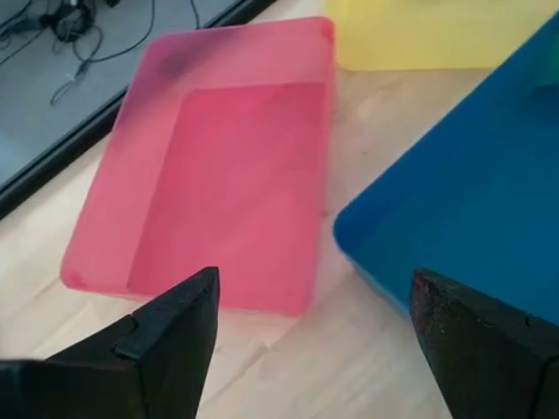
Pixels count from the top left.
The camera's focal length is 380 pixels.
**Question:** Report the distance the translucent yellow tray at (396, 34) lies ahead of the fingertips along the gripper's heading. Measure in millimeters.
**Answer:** 260 mm

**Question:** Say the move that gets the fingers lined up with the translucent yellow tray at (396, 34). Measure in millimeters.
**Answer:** Right 92 mm / up 90 mm

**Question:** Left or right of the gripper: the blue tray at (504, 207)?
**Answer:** Right

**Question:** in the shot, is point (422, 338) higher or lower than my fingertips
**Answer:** Lower

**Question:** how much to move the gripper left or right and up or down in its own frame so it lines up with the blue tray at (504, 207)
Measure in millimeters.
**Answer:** Right 162 mm / down 37 mm

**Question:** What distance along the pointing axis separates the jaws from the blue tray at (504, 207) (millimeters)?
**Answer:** 172 mm

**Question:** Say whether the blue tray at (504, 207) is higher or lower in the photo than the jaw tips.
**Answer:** Higher

